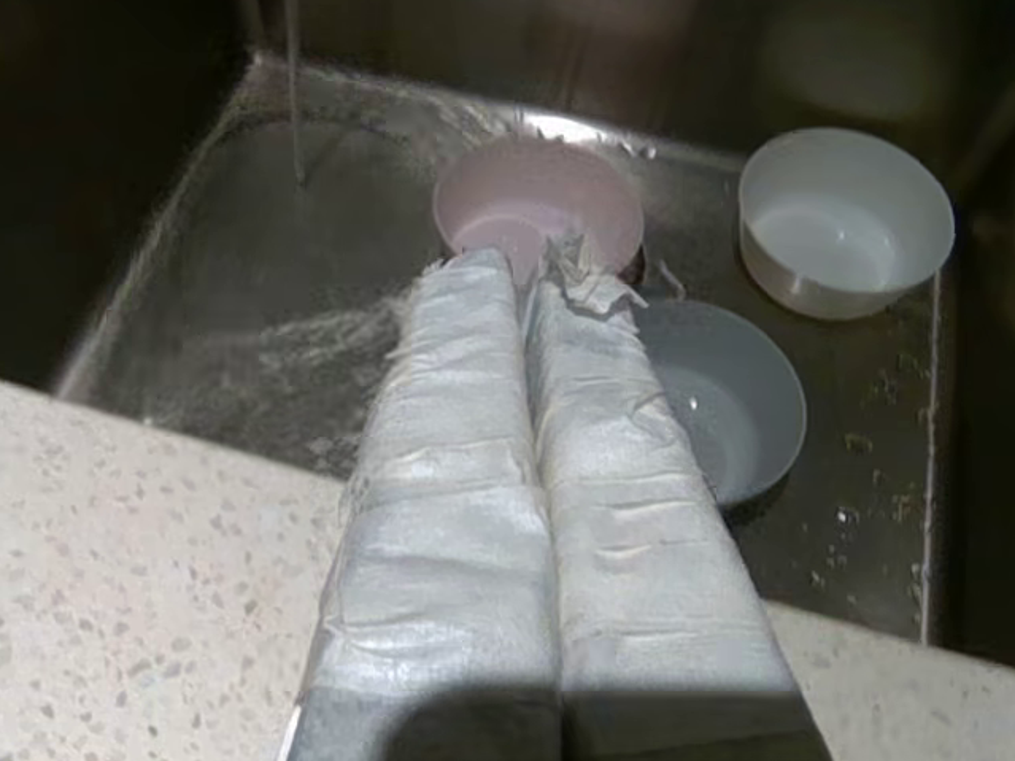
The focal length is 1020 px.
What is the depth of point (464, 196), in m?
0.610
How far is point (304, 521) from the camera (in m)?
0.284
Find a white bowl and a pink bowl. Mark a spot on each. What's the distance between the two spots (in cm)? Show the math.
White bowl: pixel (845, 215), depth ≈ 60.1 cm
Pink bowl: pixel (528, 191), depth ≈ 62.3 cm
Difference across the image ≈ 18.7 cm
Depth difference = 62.3 − 60.1 = 2.2 cm
Straight-line distance = √(difference across the image² + depth difference²) = √(18.7² + 2.2²) = 18.8 cm
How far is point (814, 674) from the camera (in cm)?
26.2
